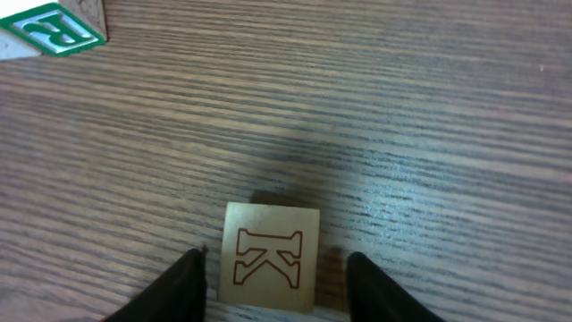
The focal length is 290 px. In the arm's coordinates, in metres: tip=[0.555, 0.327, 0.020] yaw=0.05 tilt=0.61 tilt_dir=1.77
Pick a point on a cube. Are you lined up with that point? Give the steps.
Cube: at (269, 256)
Where the gripper would land, going straight down: (282, 266)
Gap right in the picture ≈ -0.004 m
Gap up in the picture ≈ 0.003 m
Picture right, in the arm's axes = (cos(yaw), sin(yaw)) = (cos(0.05), sin(0.05)) = (0.999, 0.050)
Picture up, in the arm's axes = (-sin(yaw), cos(yaw)) = (-0.050, 0.999)
Move = gap right · picture right + gap up · picture up = -0.004 · (0.999, 0.050) + 0.003 · (-0.050, 0.999) = (-0.004, 0.003) m
New position = tip + move = (0.555, 0.327) + (-0.004, 0.003) = (0.551, 0.330) m
Length of the move = √((-0.004)² + 0.003²) = 0.005 m
Lined up (within 0.02 m)? 0.005 < 0.02, so yes
